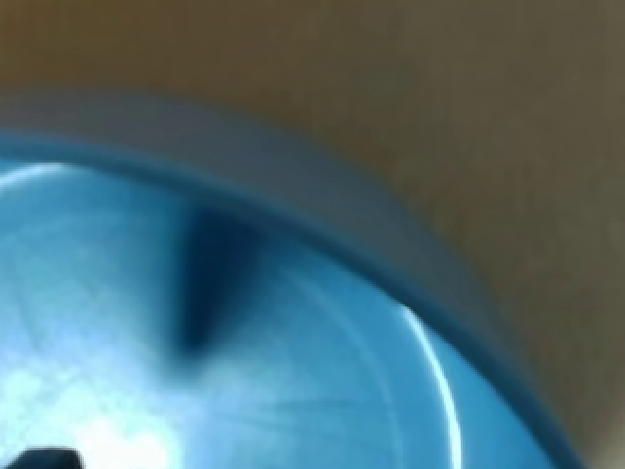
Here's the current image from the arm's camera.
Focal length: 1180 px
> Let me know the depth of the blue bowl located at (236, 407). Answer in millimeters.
138
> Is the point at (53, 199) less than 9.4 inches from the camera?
yes
